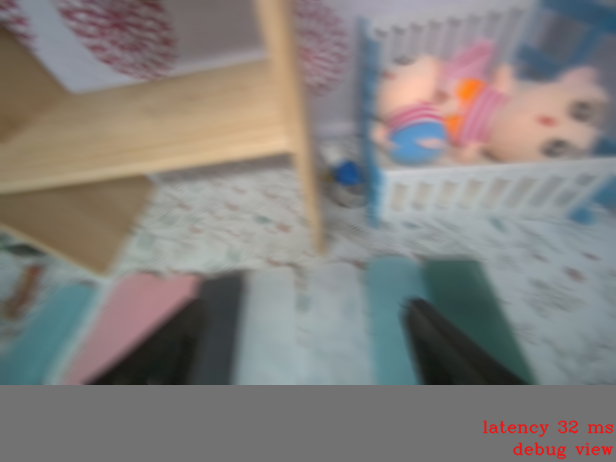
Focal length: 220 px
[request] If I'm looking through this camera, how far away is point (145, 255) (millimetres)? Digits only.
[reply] 393
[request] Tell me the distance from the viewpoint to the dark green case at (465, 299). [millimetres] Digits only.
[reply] 255
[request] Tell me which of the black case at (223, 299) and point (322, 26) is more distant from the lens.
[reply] point (322, 26)
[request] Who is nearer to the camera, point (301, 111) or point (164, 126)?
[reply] point (301, 111)
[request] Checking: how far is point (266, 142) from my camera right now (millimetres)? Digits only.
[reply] 186
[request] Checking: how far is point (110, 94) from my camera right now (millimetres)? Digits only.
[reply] 319
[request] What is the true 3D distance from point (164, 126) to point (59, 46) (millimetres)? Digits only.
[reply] 480
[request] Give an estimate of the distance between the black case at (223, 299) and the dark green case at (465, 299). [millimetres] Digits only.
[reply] 309
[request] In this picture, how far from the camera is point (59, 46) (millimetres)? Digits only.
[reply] 453
